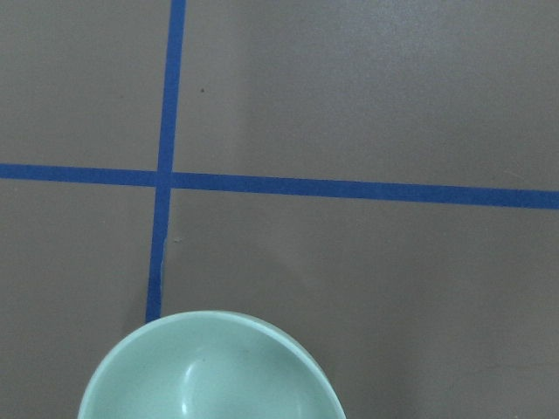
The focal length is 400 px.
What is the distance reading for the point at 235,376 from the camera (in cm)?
22.9

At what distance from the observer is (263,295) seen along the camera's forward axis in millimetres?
242

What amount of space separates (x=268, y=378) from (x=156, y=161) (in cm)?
14.6

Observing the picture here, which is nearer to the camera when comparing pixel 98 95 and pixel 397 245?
pixel 397 245

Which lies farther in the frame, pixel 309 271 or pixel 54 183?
pixel 54 183

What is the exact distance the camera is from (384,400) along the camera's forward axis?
23.0 centimetres

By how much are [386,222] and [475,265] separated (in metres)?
0.054

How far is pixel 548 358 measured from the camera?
0.218 metres

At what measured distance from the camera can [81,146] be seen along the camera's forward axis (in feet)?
0.860

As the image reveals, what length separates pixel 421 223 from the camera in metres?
0.230

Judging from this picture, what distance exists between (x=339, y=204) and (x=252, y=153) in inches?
2.39

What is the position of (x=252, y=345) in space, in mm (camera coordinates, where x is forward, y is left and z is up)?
(224, 15, -76)

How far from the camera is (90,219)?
260 millimetres

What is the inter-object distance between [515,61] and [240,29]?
16.0 cm

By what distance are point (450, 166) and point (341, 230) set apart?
0.234 ft

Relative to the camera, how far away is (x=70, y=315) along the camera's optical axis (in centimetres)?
26.1

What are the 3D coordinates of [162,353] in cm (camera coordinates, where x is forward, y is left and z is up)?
(21.4, 6.2, -7.8)

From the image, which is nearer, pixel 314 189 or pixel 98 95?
pixel 314 189

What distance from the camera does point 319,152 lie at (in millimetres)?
239

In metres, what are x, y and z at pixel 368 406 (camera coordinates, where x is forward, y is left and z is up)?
(0.231, -0.051, -0.114)

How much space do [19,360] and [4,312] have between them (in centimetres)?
3.3
